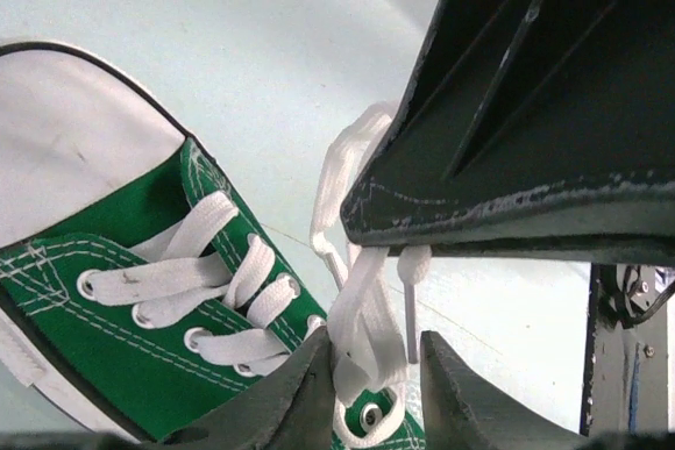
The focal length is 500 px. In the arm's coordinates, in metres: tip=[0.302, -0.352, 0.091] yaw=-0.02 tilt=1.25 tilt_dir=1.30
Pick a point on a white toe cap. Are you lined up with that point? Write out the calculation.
White toe cap: pixel (48, 140)
Going straight down, the gripper lands at: (256, 365)
Gap right in the picture ≈ -0.087 m
Gap up in the picture ≈ 0.054 m
Picture right, in the arm's axes = (cos(yaw), sin(yaw)) = (cos(-0.02), sin(-0.02)) = (1.000, -0.020)
Picture up, in the arm's axes = (-sin(yaw), cos(yaw)) = (0.020, 1.000)
Move = gap right × picture right + gap up × picture up = -0.087 × (1.000, -0.020) + 0.054 × (0.020, 1.000) = (-0.086, 0.056) m
Target = tip + move = (0.302, -0.352) + (-0.086, 0.056) = (0.216, -0.296) m
Length of the move = √((-0.086)² + 0.056²) = 0.103 m
Lined up (within 0.02 m)? 0.103 ≥ 0.02, so no
